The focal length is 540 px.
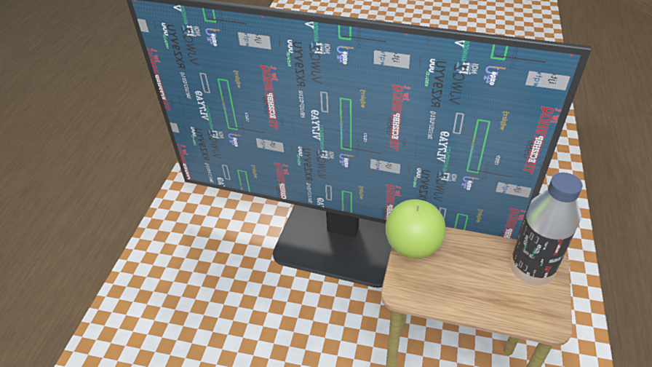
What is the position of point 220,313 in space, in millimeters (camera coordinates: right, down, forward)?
(-177, 218, 898)

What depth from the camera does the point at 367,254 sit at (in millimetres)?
960

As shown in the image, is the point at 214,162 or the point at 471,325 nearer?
the point at 471,325

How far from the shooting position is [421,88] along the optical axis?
2.310 ft

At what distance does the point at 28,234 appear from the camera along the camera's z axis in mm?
2208

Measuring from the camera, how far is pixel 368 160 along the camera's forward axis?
825 millimetres

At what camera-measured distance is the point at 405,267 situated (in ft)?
2.124

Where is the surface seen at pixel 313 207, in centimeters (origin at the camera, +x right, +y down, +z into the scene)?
(-2.1, 4.3, 94.7)

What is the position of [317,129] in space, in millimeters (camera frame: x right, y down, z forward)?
(-13, -81, 812)

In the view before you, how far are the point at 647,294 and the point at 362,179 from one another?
1562mm

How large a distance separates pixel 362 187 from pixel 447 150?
0.544ft

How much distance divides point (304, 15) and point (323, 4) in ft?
3.303

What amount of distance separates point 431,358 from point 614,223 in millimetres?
1642

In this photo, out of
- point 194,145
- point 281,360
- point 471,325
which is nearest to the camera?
point 471,325

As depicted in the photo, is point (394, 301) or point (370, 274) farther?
point (370, 274)

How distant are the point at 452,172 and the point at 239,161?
1.179ft

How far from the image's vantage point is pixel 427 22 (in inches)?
60.49

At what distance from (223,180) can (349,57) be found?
1.241 feet

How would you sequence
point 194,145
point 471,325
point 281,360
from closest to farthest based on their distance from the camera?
point 471,325 < point 281,360 < point 194,145

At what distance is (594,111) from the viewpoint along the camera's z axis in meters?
2.628

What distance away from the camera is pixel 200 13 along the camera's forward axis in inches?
28.58

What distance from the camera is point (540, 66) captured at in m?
0.633

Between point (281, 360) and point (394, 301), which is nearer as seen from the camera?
point (394, 301)
